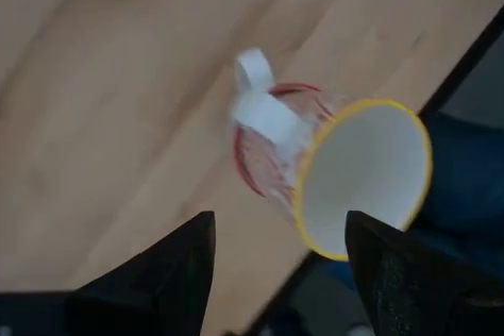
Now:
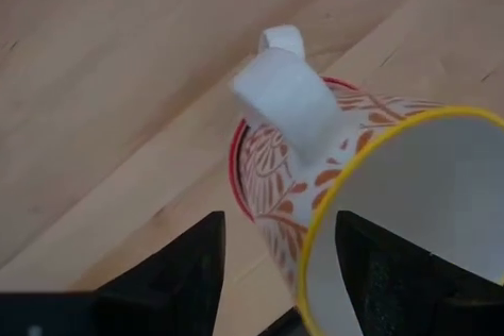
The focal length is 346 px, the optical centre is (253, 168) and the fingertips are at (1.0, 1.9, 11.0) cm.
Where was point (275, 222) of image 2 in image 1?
[277, 190]
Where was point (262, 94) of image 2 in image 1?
[254, 121]
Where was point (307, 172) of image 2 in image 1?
[287, 156]
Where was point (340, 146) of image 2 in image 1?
[304, 138]
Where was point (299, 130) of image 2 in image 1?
[277, 135]
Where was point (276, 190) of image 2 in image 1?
[272, 167]
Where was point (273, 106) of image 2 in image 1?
[260, 125]
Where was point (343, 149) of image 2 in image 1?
[306, 139]
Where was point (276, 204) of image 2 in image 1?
[274, 176]
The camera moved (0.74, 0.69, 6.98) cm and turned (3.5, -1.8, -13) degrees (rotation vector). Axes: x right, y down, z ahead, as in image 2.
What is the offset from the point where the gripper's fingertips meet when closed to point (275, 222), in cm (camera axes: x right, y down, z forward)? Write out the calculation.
Match in image 1: (277, 190)
Lens distortion: small
With the camera's turn undone = (277, 190) rotated by (-3.5, 1.8, 13) degrees = (280, 217)
Shift in x = 280 - 275 = 5 px, too small to triangulate
Estimated depth ~ 11.4 cm
Right of the camera = (x - centre x) * depth / focal length = (275 - 253) * 11.4 / 346 = 0.7 cm
Down from the camera = (y - centre y) * depth / focal length = (222 - 168) * 11.4 / 346 = 1.8 cm
From the fingertips = (right, down, depth) - fingertips = (0.7, 1.8, 11.4) - (1.0, 1.9, 11.0) = (-0.3, -0.1, 0.4) cm
If I closed now, would that point be between the fingertips? yes
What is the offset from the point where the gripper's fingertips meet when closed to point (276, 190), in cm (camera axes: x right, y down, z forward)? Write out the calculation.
Match in image 1: (272, 167)
Lens distortion: small
With the camera's turn undone = (272, 167) rotated by (-3.5, 1.8, 13) degrees = (280, 194)
Shift in x = 280 - 276 = 4 px, too small to triangulate
Estimated depth ~ 11.8 cm
Right of the camera = (x - centre x) * depth / focal length = (276 - 253) * 11.8 / 346 = 0.8 cm
Down from the camera = (y - centre y) * depth / focal length = (190 - 168) * 11.8 / 346 = 0.8 cm
From the fingertips = (right, down, depth) - fingertips = (0.8, 0.8, 11.8) - (1.0, 1.9, 11.0) = (-0.2, -1.1, 0.8) cm
If I closed now, would that point be between the fingertips? maybe
